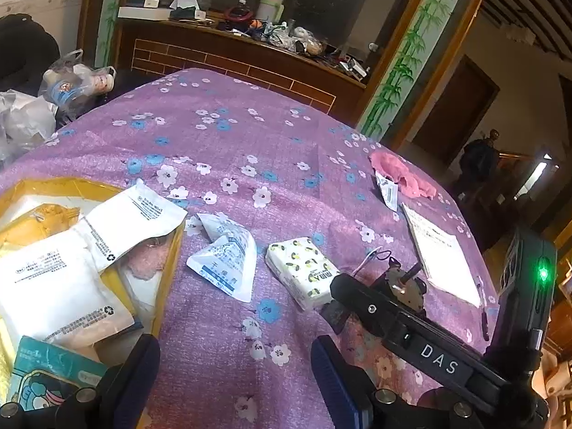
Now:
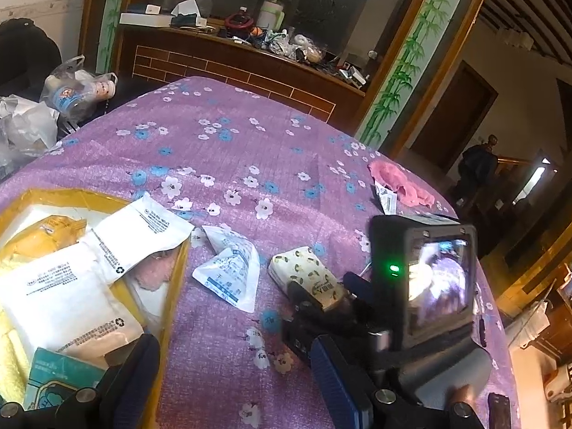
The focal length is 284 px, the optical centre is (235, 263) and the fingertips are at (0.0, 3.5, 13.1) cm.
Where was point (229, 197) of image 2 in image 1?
[225, 186]
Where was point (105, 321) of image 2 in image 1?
[94, 309]
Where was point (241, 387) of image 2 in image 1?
[236, 379]
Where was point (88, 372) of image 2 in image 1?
[74, 361]
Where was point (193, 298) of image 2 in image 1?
[188, 287]
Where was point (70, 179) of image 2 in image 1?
[65, 169]
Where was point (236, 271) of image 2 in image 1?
[232, 259]
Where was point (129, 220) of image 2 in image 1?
[122, 207]
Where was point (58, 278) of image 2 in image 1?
[47, 266]
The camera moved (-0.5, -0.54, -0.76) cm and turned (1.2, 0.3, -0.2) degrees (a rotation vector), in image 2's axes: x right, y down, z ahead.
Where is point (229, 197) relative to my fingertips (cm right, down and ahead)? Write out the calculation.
Match in image 1: (225, 186)
Lens distortion: small
Corrected for the turn = (225, 186) rotated by (-1.2, -0.3, 0.2) degrees = (224, 192)
Shift in x = 224 - 229 = -5 px, too small to triangulate
Estimated depth ≈ 33.2 cm
Right of the camera = (x - centre x) * depth / focal length = (229 - 235) * 33.2 / 284 = -0.7 cm
Down from the camera = (y - centre y) * depth / focal length = (197 - 263) * 33.2 / 284 = -7.7 cm
Offset = (right, down, depth) - fingertips = (-0.7, -7.7, 33.2) - (0.0, 3.5, 13.1) = (-0.7, -11.2, 20.1) cm
Would the fingertips close on that exact spot? no
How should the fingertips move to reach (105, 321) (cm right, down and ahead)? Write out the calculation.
Match in image 1: (94, 309)
Lens distortion: too large to triangulate
Estimated depth ≈ 15.8 cm
Right of the camera ≈ -7.9 cm
Down from the camera ≈ 3.5 cm
Offset = (right, down, depth) - fingertips = (-7.9, 3.5, 15.8) - (0.0, 3.5, 13.1) = (-7.9, 0.0, 2.7) cm
Would the fingertips close on that exact spot? no
